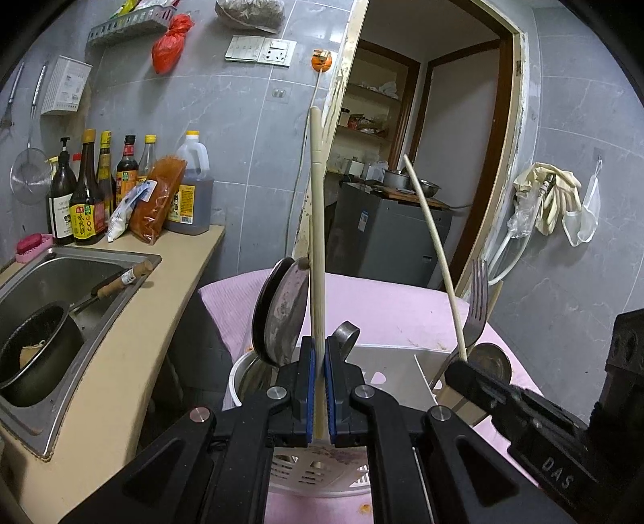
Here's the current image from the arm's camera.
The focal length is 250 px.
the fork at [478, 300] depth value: 151 millimetres
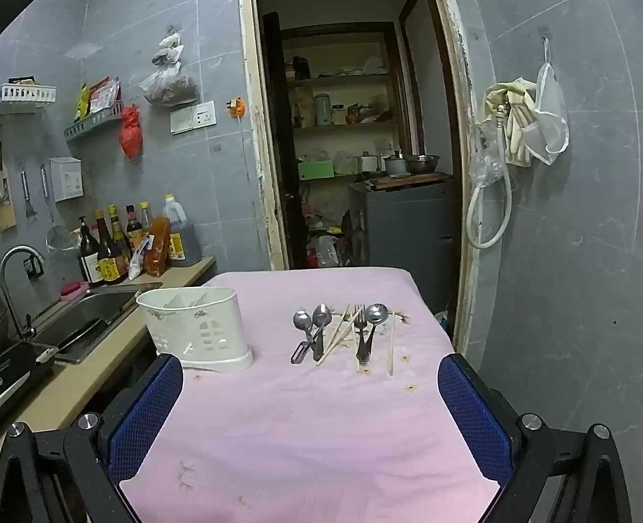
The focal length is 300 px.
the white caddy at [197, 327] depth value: 415 millimetres
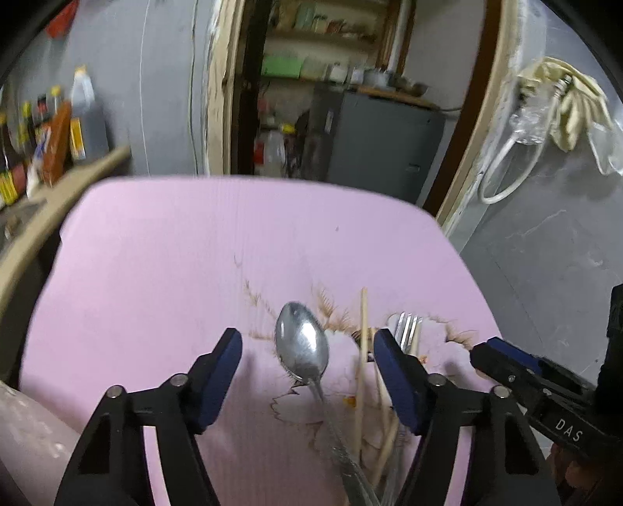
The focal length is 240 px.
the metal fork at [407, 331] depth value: 188 millimetres
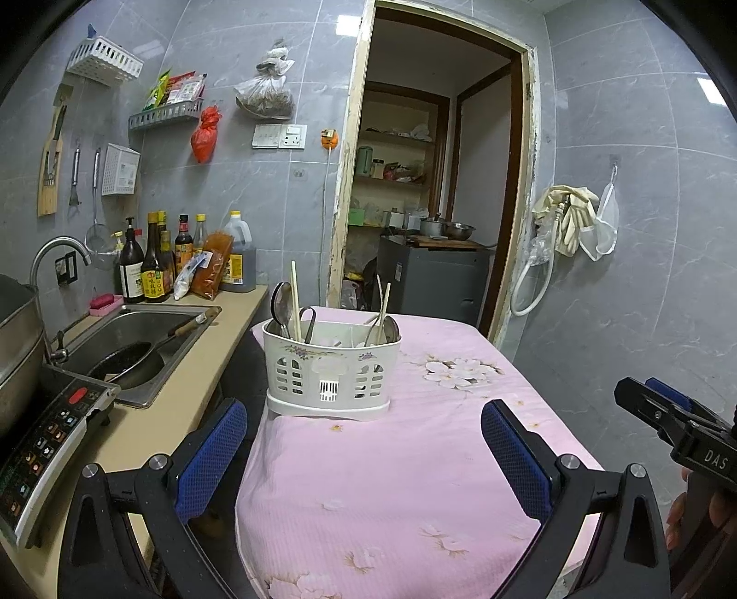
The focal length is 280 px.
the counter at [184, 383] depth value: 395 millimetres
